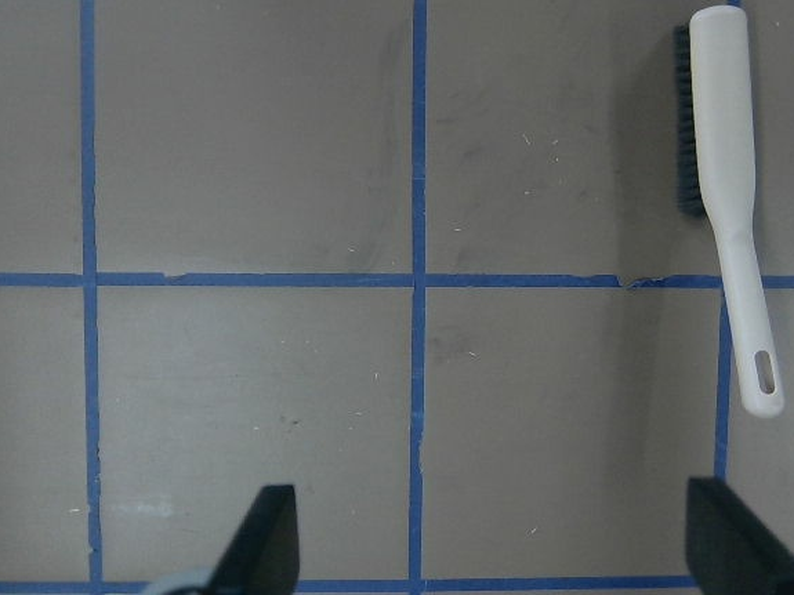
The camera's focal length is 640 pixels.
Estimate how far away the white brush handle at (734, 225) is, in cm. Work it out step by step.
Physical size ~ 27.0 cm
Opposite edges: (713, 8), (754, 414)
Size in the image = sqrt((754 - 713)**2 + (414 - 8)**2) = 408 px
Distance = focal length * physical size / size in the image = 640 * 27.0 / 408 = 42.4 cm
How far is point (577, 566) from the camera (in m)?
0.504
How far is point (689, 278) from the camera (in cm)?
49.2
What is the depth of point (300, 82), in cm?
47.2
